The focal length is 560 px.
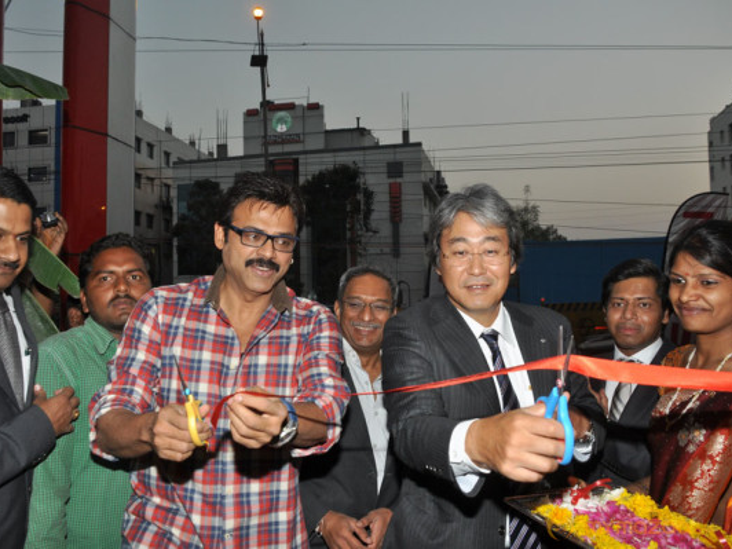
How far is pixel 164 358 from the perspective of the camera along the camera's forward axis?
2252 mm

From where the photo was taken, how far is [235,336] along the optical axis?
91.9 inches

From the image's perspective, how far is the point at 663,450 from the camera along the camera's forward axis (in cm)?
261

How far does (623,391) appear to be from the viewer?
3.39 metres

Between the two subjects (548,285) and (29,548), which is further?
(548,285)

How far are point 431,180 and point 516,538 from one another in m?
54.3

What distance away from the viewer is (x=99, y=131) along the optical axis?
7.94m

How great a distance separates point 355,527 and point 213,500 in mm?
1019

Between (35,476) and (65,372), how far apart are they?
20.2 inches

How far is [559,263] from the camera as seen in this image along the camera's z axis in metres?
18.8

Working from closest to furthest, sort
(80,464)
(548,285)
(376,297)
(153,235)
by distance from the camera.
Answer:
(80,464)
(376,297)
(548,285)
(153,235)

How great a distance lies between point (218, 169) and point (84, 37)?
47.2 meters

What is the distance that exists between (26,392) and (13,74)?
1955mm

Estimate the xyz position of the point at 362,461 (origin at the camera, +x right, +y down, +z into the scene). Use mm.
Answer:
(-20, 1055, 3142)

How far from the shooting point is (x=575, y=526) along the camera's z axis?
1.98m

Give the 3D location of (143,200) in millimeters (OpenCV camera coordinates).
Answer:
(-21367, -7146, 52914)

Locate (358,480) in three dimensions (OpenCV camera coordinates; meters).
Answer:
(-0.04, 1.15, 3.11)

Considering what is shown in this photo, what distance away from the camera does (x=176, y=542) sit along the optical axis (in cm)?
209

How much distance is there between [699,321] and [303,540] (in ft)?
6.55

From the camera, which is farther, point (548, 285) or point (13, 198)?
point (548, 285)

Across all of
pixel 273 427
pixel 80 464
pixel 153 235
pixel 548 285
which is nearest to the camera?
pixel 273 427

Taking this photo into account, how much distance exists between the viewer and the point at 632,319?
164 inches

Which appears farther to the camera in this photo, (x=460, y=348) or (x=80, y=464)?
(x=80, y=464)
